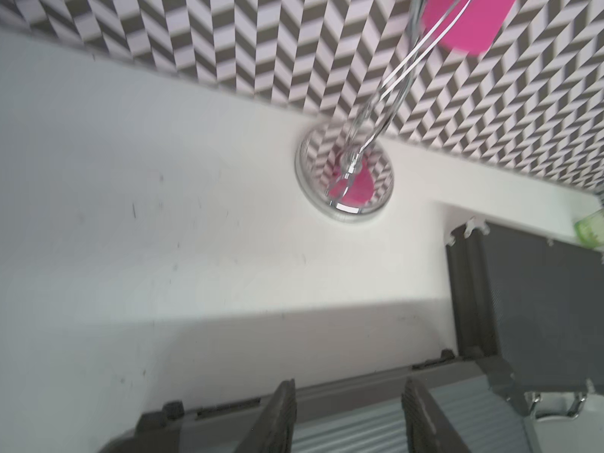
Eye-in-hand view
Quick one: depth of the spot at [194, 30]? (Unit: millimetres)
Approximately 341 millimetres.
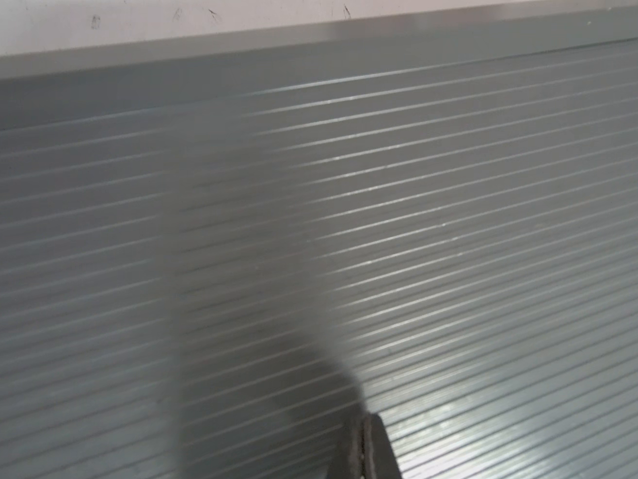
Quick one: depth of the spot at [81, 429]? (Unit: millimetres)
Approximately 84 millimetres.
